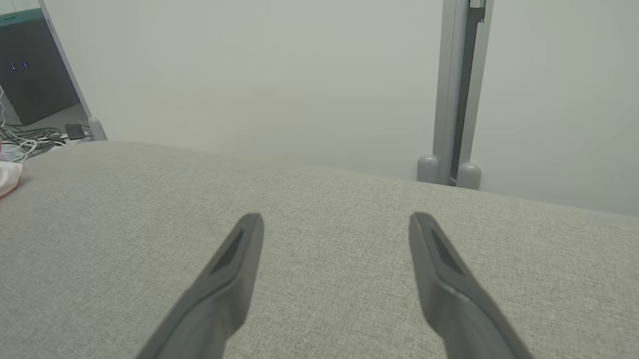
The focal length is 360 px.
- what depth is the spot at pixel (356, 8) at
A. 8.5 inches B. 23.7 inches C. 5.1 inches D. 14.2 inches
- B
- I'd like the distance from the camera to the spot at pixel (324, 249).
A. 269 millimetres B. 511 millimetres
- A
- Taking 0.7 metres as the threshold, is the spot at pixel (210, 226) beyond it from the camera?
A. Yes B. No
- B
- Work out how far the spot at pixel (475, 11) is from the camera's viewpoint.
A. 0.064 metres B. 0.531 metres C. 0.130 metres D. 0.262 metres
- B
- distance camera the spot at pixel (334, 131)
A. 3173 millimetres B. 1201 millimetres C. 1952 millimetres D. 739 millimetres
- D
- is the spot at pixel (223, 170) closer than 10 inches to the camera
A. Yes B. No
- B
